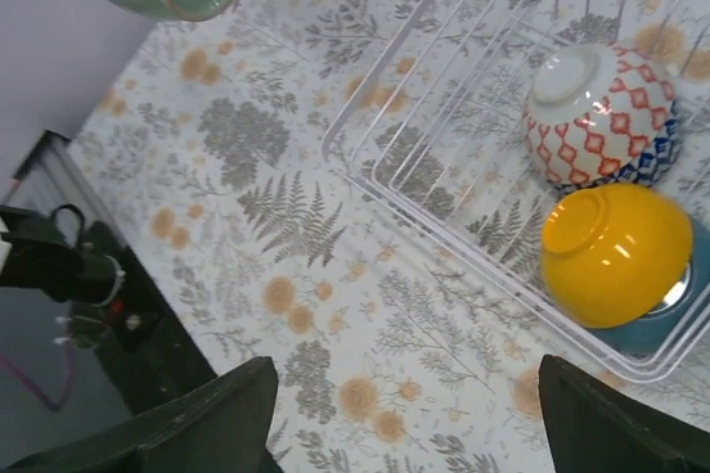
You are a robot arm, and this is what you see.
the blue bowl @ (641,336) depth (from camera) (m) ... 0.353
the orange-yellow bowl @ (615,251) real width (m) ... 0.096
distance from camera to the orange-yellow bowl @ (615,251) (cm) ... 33.0
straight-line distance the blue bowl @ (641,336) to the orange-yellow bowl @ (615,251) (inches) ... 2.7
